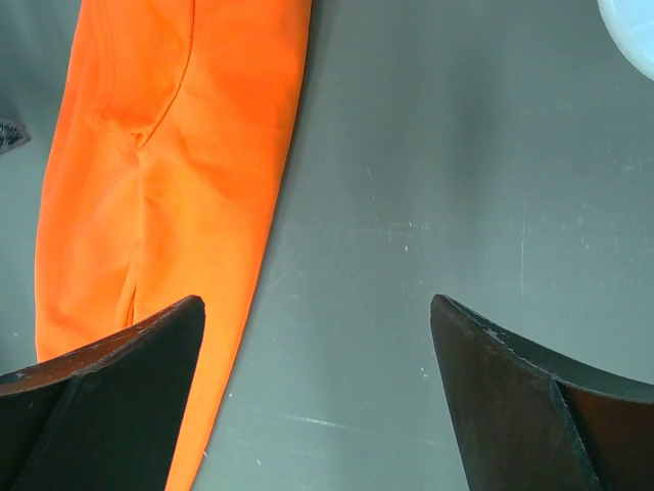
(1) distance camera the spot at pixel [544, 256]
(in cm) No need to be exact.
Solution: 21 cm
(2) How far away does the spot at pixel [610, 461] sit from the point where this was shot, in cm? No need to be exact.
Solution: 6 cm
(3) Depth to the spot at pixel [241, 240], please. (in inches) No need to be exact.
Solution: 10 in
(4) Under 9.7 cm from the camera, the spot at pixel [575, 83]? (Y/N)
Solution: N
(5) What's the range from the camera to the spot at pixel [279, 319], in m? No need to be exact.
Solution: 0.29 m
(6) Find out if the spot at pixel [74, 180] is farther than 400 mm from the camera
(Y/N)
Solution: N
